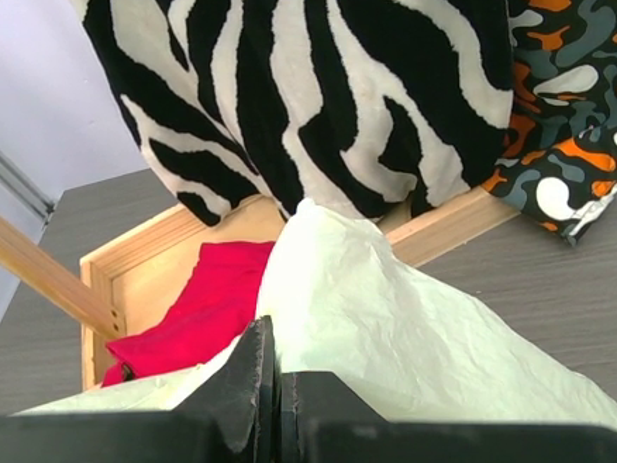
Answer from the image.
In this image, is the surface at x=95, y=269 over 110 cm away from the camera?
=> no
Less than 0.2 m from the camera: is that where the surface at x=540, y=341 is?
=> no
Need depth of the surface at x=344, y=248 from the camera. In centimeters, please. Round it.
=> It's about 15 cm away.
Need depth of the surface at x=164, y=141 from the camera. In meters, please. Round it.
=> 0.61 m from the camera.
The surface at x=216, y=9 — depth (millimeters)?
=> 471 mm, roughly.
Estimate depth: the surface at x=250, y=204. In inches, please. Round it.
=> It's 28 in away.
